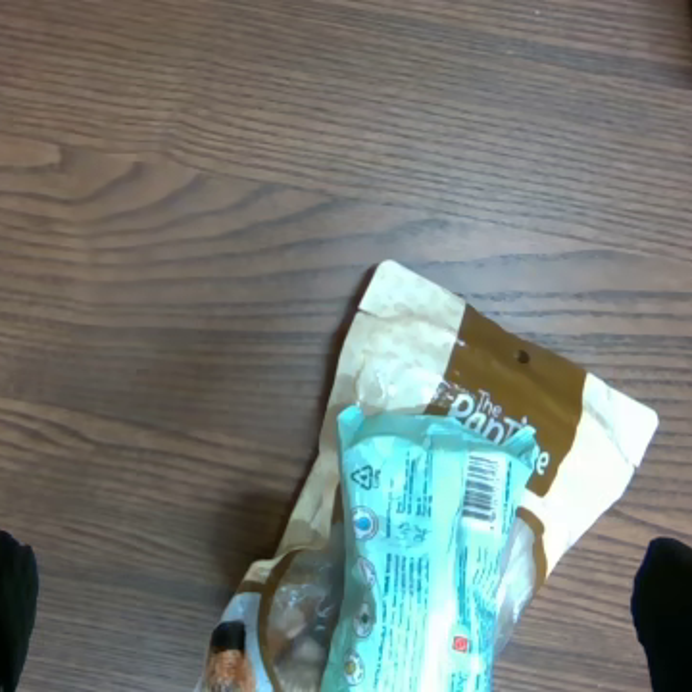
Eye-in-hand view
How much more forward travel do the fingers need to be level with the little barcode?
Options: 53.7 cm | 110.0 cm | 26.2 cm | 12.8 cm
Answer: 12.8 cm
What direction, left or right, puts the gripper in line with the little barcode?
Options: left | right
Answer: right
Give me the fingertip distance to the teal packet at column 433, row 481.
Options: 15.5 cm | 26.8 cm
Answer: 15.5 cm
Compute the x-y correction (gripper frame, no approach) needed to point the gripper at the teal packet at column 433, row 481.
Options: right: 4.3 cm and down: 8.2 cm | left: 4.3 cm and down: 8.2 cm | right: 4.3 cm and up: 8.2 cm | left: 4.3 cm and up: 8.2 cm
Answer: right: 4.3 cm and down: 8.2 cm
